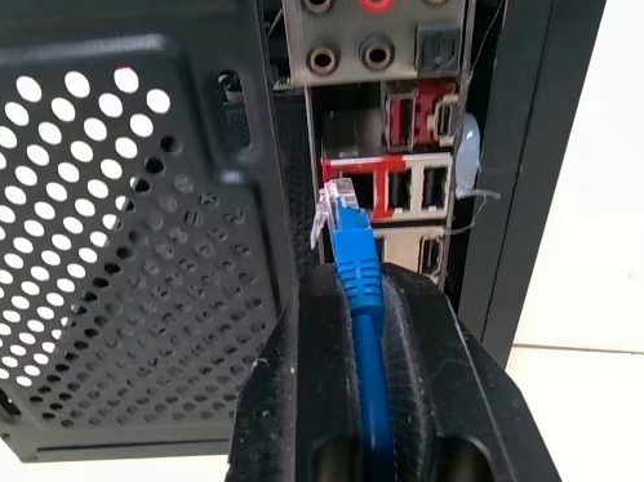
Q1. Figure out whether the point at <423, 44> or the point at <208, 388> is nearer the camera.
A1. The point at <423, 44> is nearer the lens.

Q2. Can you tell me whether the point at <12, 402> or the tower at <92, 172> is closer to the camera?
A2. That would be the tower at <92, 172>.

Q3. Next: depth of the point at <537, 362> minus depth of the point at <505, 84>. I need it in metres.
A3. The gap is 0.117 m.

Q4. At what distance from the camera does the point at <418, 62> appear in metres?
A4. 0.110 m, roughly.

Q5. Camera distance of the point at <178, 161> in metres?
A5. Depth: 0.121 m.

